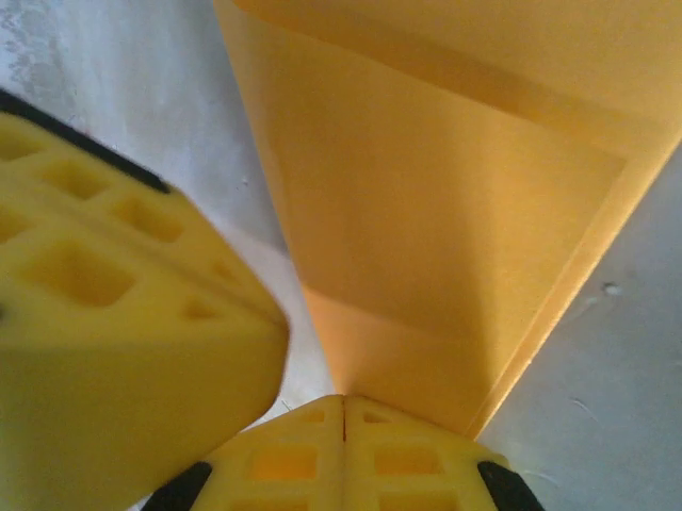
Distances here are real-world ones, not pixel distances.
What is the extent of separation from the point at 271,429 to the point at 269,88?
0.070m

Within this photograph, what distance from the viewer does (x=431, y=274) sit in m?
0.070

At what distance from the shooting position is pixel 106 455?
0.151 feet

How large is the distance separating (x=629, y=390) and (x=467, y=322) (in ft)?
0.075

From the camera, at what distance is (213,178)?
0.400ft

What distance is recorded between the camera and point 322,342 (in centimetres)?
9.5

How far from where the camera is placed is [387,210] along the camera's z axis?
0.074m

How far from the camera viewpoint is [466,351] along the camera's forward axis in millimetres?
68

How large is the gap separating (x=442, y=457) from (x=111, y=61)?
184 mm

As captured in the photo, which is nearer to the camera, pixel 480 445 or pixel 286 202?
pixel 480 445

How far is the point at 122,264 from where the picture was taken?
2.10 inches

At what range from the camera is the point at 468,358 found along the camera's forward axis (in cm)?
6.8

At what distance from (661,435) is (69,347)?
0.068 m

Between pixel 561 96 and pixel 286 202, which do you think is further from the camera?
pixel 286 202

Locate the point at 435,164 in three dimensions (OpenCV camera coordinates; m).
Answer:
(0.015, -0.015, 0.066)

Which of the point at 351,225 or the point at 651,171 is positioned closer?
the point at 651,171

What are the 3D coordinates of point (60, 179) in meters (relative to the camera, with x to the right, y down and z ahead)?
(-0.043, -0.012, 0.064)

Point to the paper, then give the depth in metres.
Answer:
(425, 213), 0.069 metres
